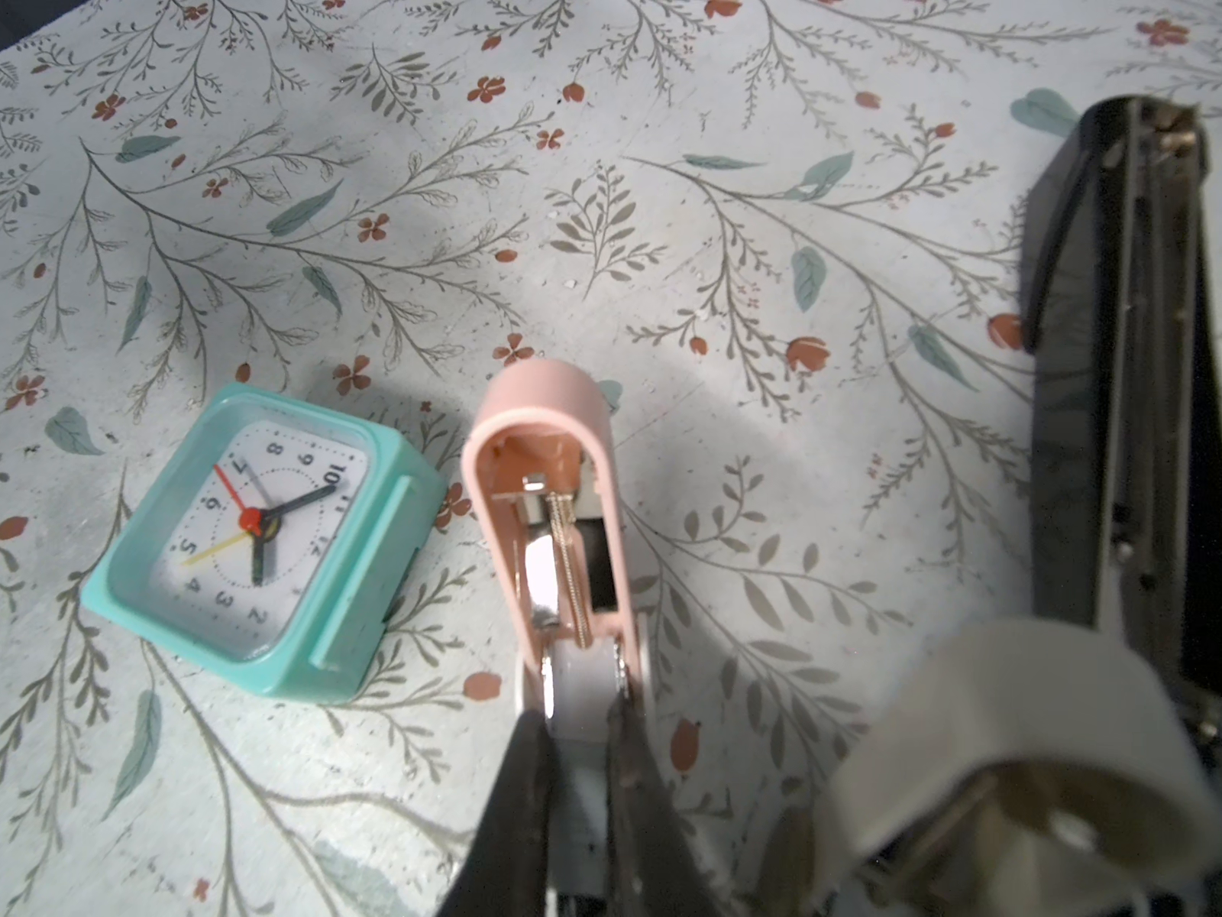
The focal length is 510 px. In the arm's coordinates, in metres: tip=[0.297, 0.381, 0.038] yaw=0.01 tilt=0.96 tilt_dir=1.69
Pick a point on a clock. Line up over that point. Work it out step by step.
Clock: at (253, 565)
Where the gripper would land: (580, 739)
Offset right in the image ≈ -0.075 m
Offset up in the image ≈ 0.033 m
Image right, in the arm's axes = (cos(yaw), sin(yaw)) = (cos(0.01), sin(0.01)) = (1.000, 0.010)
Image up, in the arm's axes = (-sin(yaw), cos(yaw)) = (-0.010, 1.000)
Move = offset right · image right + offset up · image up = -0.075 · (1.000, 0.010) + 0.033 · (-0.010, 1.000) = (-0.075, 0.032) m
New position = tip + move = (0.297, 0.381) + (-0.075, 0.032) = (0.222, 0.413) m
Length of the move = √((-0.075)² + 0.032²) = 0.082 m
Lined up before moving (within 0.02 m)? 0.082 ≥ 0.02, so no
